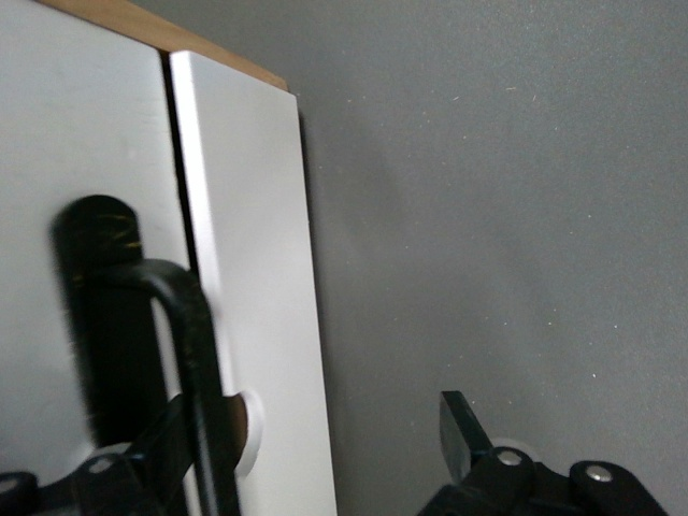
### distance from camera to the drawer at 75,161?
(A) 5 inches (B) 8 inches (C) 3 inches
(A)

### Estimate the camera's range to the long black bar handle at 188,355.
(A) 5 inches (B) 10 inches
(A)

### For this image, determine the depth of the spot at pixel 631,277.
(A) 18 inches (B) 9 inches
(B)

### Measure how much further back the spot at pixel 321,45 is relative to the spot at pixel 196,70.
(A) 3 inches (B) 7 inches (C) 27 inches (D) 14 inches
(A)

